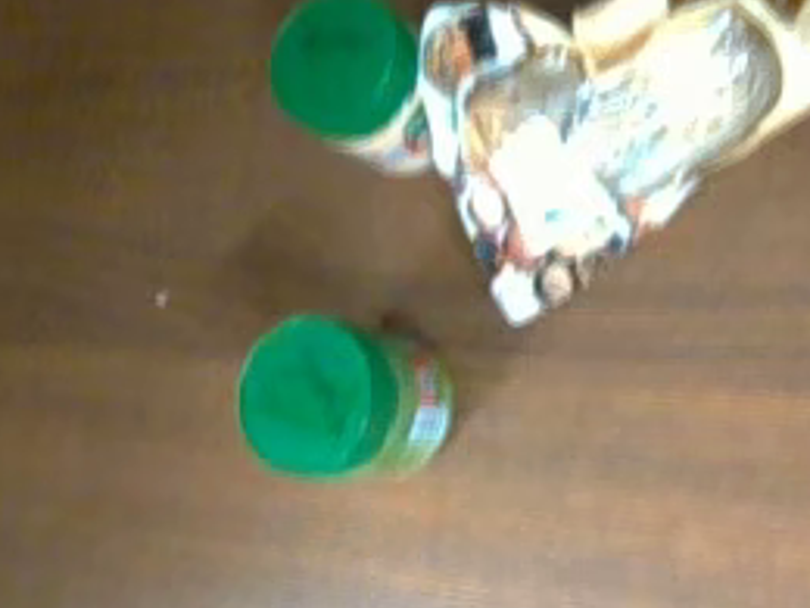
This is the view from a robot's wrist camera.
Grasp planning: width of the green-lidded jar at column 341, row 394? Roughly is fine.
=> The green-lidded jar at column 341, row 394 measures 0.06m across.
